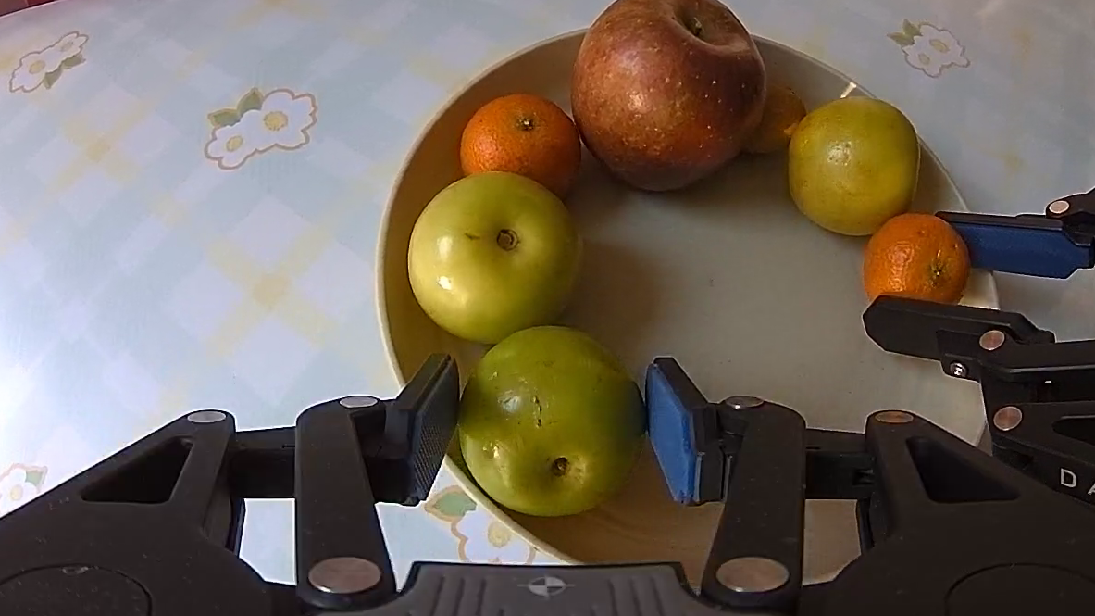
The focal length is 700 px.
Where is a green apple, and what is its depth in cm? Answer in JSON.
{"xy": [549, 417], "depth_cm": 13.7}
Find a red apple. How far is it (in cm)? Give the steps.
Pixel: (667, 84)
Endpoints: (603, 12), (728, 162)
Size in the image = √((728 - 603)² + (162 - 12)²) = 195 px
Real size ≈ 5.9 cm
Distance = focal length × real size / size in the image = 700 × 5.9 / 195 = 21.2 cm
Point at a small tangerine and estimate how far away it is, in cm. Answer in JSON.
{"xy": [917, 256], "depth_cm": 18.7}
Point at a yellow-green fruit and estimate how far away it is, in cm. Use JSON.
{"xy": [852, 163], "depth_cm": 20.2}
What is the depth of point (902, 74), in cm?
28.7
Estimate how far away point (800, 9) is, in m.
0.308
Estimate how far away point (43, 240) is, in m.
0.212
